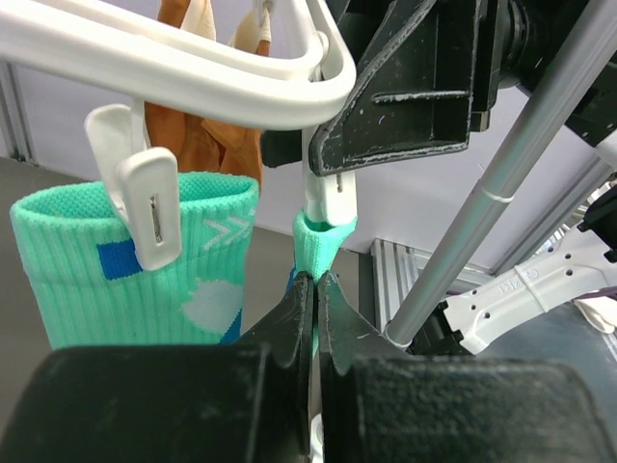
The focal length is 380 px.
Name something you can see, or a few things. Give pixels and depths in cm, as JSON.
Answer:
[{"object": "white clip", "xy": [146, 206], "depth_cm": 9.9}]

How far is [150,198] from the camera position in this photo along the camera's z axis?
0.098 m

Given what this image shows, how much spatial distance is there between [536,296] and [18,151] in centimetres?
89.8

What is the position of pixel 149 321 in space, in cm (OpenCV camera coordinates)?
(-5.8, 3.2, 13.3)

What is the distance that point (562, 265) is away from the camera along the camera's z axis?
0.422 m

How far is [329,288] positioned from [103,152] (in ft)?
0.249

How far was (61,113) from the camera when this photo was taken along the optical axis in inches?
26.38

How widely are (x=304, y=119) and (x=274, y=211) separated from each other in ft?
2.147

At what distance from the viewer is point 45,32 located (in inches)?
2.68

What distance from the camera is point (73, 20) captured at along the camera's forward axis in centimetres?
7.0

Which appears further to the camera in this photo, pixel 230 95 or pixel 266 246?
pixel 266 246

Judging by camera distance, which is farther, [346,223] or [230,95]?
[346,223]

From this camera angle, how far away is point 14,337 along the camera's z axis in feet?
1.532

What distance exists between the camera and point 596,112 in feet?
0.773

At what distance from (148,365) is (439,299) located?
26.6 cm

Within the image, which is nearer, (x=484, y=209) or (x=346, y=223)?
(x=346, y=223)

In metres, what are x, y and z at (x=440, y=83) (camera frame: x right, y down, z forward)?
(0.053, -0.062, 0.156)

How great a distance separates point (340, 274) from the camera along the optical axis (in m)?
0.715
